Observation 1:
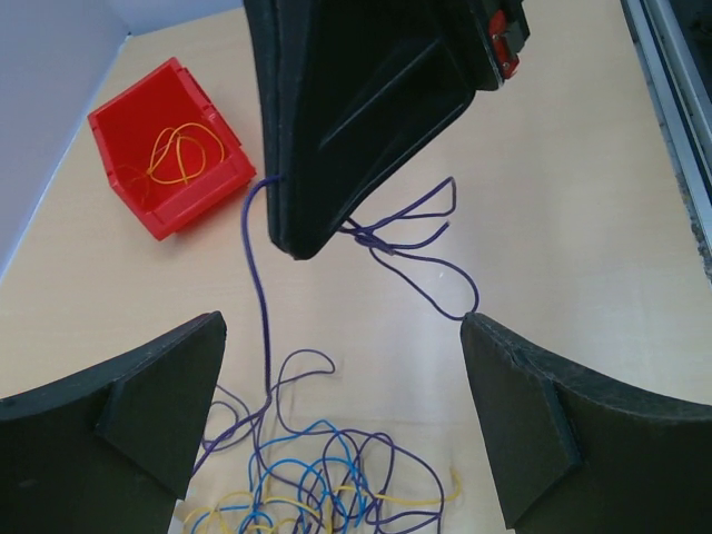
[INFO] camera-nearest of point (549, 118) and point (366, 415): Point (366, 415)
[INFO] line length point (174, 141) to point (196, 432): 48 centimeters
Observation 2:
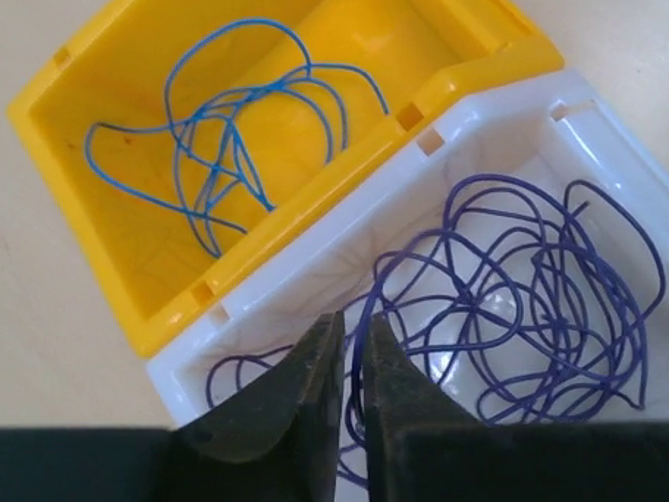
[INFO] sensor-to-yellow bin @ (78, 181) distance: 23 centimeters
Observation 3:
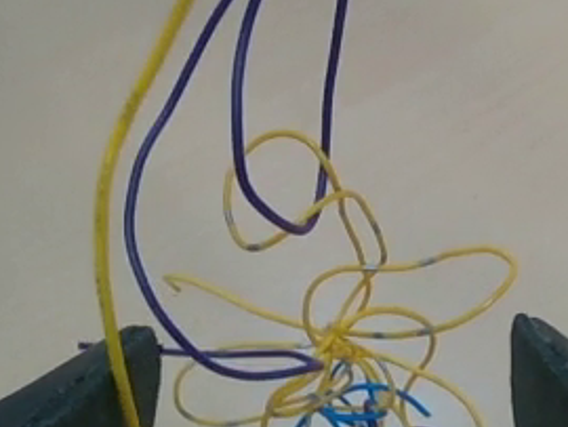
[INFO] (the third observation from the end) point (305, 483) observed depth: 30 centimeters
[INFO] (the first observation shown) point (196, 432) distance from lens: 13 centimeters
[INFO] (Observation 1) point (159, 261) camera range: 45 centimeters
